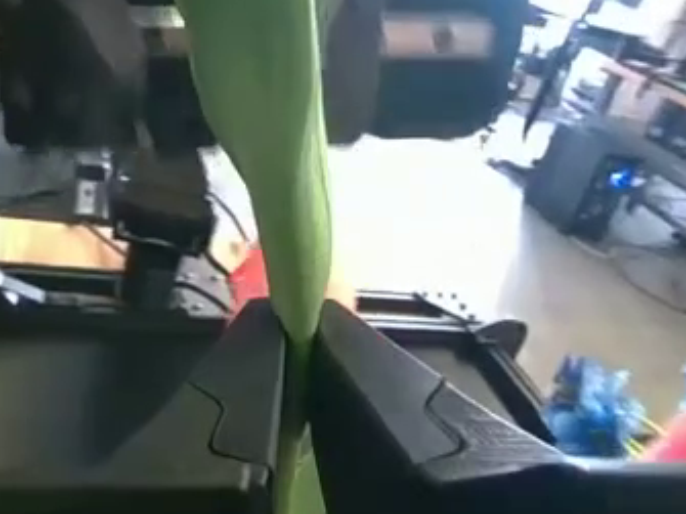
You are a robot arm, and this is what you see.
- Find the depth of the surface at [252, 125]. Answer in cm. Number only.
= 8.2
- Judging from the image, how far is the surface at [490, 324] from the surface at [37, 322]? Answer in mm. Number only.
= 476
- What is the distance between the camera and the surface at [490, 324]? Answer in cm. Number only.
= 76.7
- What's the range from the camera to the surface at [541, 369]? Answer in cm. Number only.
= 238.7
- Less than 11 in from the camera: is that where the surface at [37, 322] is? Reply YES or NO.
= NO
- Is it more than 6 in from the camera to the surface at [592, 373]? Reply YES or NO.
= YES
